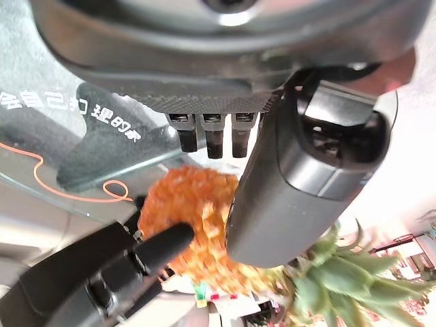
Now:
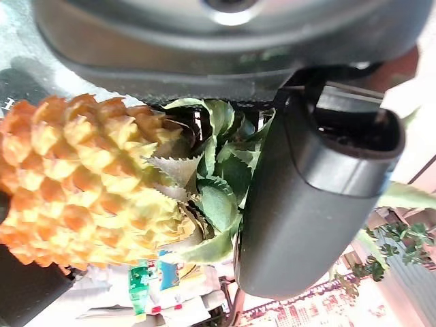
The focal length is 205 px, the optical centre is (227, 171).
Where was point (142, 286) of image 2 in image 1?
hidden
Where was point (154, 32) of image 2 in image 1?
on the gripper
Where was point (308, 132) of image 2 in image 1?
on the gripper
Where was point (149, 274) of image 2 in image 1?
hidden
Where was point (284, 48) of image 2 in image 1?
on the gripper
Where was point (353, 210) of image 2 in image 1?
on the gripper
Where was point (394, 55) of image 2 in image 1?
on the gripper
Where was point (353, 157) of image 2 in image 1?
moved
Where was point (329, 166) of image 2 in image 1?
moved
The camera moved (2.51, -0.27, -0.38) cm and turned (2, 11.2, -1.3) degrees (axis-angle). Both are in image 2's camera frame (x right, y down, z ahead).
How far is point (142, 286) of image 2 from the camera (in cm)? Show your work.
In image 1: hidden, so can't triangulate
Depth ≈ 62.4 cm
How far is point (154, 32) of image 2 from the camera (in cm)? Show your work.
In image 1: it moves with the camera, so can't triangulate
Depth ≈ 3.9 cm
